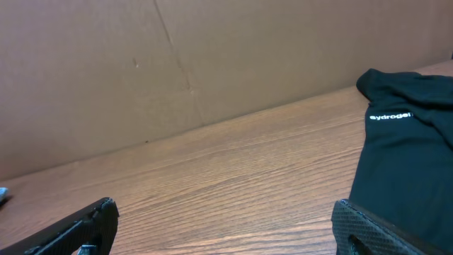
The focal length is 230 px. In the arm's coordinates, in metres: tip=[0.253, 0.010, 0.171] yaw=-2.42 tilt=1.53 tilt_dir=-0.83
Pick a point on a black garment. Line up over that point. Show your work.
Black garment: at (403, 180)
Going straight down, the gripper lands: below the picture
Gap right in the picture: about 0.180 m
Gap up in the picture: about 0.160 m
Picture right, in the arm's axes = (cos(yaw), sin(yaw)) = (cos(-2.42), sin(-2.42)) = (-0.751, -0.661)
Picture up, in the arm's axes = (-sin(yaw), cos(yaw)) = (0.661, -0.751)
Move = gap right * picture right + gap up * picture up = 0.180 * (-0.751, -0.661) + 0.160 * (0.661, -0.751) = (-0.029, -0.239) m
Goal = tip + move = (0.253, 0.010) + (-0.029, -0.239) = (0.224, -0.229) m
Length of the move = sqrt((-0.029)^2 + (-0.239)^2) = 0.241 m
Lined up to begin with (within 0.02 m)? 0.241 >= 0.02, so no
